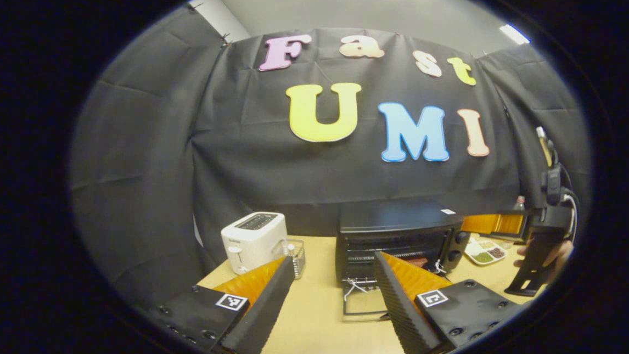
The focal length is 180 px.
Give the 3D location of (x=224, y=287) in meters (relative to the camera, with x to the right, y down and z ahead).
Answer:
(-0.060, 0.081, 0.081)

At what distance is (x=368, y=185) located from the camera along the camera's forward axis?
0.721 m

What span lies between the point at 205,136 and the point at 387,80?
96.5 cm

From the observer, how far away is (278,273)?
11.3 centimetres

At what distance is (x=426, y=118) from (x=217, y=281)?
112.2 centimetres

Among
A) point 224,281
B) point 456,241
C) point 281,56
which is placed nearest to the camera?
point 456,241

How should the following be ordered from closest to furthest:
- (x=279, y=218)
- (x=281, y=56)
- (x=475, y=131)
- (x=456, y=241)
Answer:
(x=456, y=241), (x=279, y=218), (x=475, y=131), (x=281, y=56)

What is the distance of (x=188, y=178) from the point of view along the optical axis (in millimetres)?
666

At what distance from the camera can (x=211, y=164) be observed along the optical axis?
2.423 feet

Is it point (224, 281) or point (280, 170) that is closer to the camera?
point (224, 281)

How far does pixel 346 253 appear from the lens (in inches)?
14.49

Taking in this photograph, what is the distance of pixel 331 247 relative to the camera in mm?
638

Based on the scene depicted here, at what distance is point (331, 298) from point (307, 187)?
0.507 m

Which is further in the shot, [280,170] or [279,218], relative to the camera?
[280,170]

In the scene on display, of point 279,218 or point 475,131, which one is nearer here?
point 279,218

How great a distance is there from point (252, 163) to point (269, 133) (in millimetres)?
172

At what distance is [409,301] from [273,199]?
0.733 metres

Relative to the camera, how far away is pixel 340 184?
28.83 inches

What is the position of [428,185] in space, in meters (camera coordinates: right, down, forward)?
(0.523, 0.044, 0.683)

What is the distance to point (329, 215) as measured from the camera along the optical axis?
742mm

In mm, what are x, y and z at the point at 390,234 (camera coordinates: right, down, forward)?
(162, 143, 336)

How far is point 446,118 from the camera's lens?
2.197 feet

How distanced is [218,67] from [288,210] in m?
1.042
